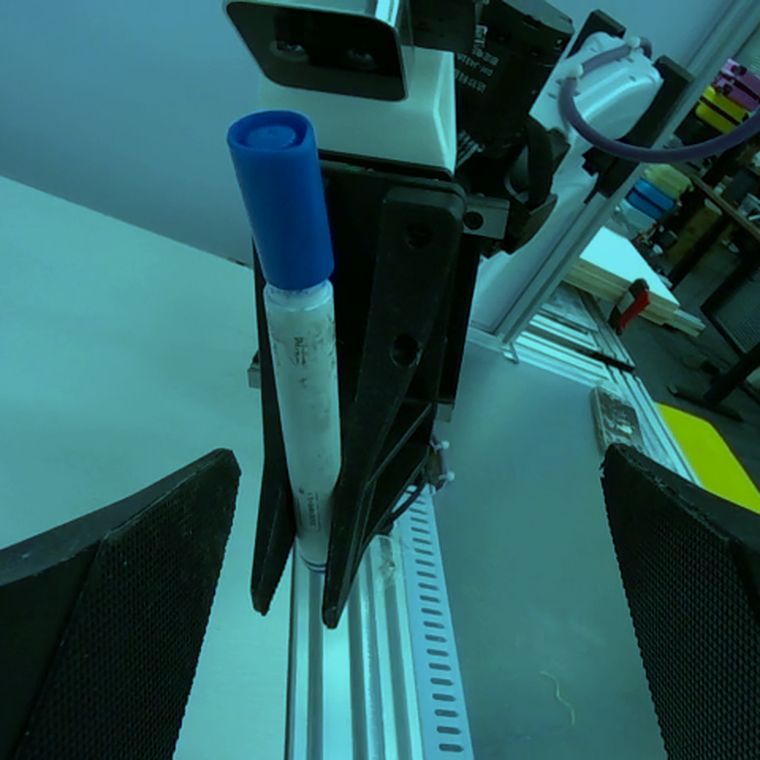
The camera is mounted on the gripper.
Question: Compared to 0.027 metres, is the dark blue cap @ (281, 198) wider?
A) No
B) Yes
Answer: A)

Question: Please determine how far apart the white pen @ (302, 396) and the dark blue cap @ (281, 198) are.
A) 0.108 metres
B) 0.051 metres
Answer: B)

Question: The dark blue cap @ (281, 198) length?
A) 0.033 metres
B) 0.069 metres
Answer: A)

